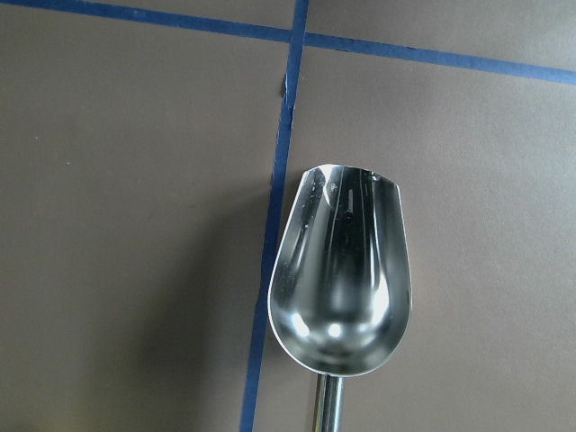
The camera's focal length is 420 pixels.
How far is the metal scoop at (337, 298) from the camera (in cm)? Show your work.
True size ~ 10.2 cm
Opposite edges: (268, 298), (410, 298)
Size in the image = 410 - 268 = 142 px
Depth = focal length * true size / size in the image = 420 * 10.2 / 142 = 30.2 cm
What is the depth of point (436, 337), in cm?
32.4
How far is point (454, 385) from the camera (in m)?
0.326
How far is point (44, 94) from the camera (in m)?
0.309
